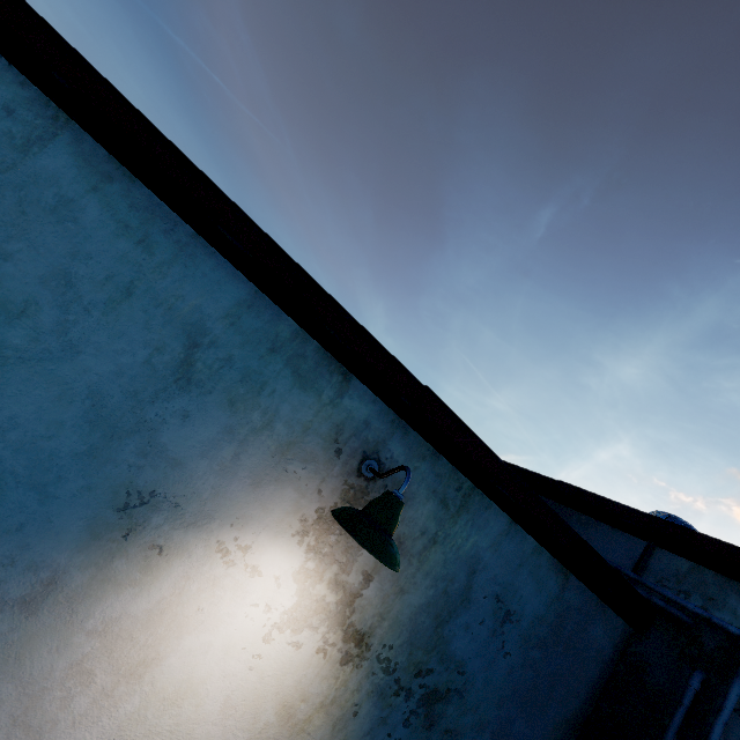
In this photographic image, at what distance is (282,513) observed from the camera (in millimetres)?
2301

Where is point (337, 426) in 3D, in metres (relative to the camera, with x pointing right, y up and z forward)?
(-0.21, -0.36, 2.40)

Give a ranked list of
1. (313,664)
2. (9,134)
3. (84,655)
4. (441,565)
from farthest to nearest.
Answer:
1. (441,565)
2. (313,664)
3. (84,655)
4. (9,134)

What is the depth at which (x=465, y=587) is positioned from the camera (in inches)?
108

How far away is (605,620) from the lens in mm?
3195

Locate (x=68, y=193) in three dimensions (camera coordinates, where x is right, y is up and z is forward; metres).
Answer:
(-1.57, 0.92, 1.93)

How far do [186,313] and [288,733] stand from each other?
2.67 m

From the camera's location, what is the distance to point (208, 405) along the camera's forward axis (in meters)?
2.15

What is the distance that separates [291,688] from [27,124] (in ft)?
11.5

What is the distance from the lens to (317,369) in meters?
2.36

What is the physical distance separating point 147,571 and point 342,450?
127 centimetres

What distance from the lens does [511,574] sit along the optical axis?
2.87 metres

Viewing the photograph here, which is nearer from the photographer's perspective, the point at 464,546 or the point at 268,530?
the point at 268,530

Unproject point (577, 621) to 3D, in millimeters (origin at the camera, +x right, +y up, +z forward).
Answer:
(1735, -2103, 3094)

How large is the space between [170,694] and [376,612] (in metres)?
1.26

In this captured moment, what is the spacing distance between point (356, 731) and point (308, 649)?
2.34 ft

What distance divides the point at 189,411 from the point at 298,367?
0.67m

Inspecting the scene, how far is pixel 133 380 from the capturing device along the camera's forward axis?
203cm

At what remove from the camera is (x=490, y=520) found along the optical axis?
2.80m

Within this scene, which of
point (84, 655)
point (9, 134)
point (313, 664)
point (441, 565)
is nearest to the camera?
point (9, 134)

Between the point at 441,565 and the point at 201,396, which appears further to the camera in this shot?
the point at 441,565

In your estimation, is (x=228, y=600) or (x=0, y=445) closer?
(x=0, y=445)

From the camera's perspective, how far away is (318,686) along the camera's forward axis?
7.83ft
